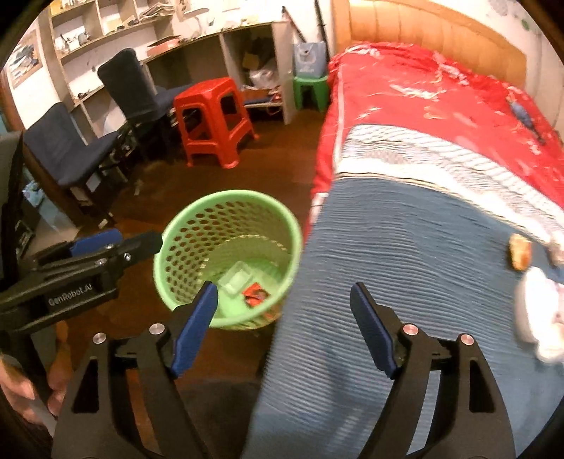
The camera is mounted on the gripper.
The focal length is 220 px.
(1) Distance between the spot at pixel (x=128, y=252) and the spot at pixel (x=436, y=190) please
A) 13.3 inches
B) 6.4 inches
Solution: A) 13.3 inches
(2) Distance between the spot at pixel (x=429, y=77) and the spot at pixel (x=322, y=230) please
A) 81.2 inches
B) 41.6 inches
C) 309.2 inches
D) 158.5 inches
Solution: B) 41.6 inches
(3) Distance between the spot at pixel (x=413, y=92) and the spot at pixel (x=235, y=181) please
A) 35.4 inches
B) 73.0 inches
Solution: A) 35.4 inches
